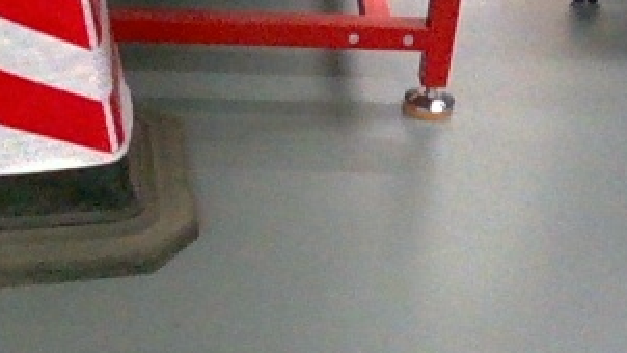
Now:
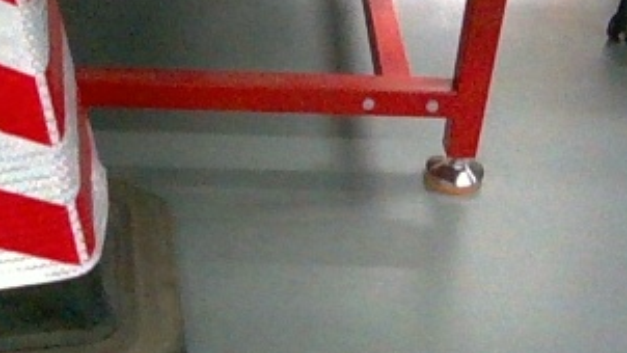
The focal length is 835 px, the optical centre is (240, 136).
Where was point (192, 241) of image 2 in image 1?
[202, 153]
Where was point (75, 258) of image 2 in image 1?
[108, 147]
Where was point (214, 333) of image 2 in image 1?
[222, 219]
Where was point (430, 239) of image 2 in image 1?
[407, 153]
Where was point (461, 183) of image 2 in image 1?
[435, 109]
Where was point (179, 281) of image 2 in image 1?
[192, 182]
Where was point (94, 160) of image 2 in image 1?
[121, 76]
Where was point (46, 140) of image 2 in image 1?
[87, 44]
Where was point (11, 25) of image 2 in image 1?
out of view
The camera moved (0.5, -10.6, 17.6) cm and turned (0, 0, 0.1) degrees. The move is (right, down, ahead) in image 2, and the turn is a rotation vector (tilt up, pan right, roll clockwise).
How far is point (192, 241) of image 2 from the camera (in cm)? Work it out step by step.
Same point in image 1: (202, 153)
Lens distortion: small
Corrected for the turn = (202, 153) rotated by (0, 0, -0.1) degrees = (202, 153)
Disparity in y = 153 - 241 = -88 px
Pixels from centre = 153 - 136 = 17 px
Depth = (focal length * move down - pixels from centre * move ahead) / disparity = (835 * (-10.6) - 17 * 17.6) / (-88) = (-8851 - 299.2) / (-88) = -9150.2 / (-88) = 104.0 cm
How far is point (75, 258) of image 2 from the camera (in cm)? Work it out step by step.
Same point in image 1: (108, 147)
Lens distortion: small
Corrected for the turn = (108, 147) rotated by (0, 0, -0.1) degrees = (108, 147)
Disparity in y = 147 - 258 = -111 px
Pixels from centre = 147 - 136 = 11 px
Depth = (focal length * move down - pixels from centre * move ahead) / disparity = (835 * (-10.6) - 11 * 17.6) / (-111) = (-8851 - 193.6) / (-111) = -9044.6 / (-111) = 81.5 cm
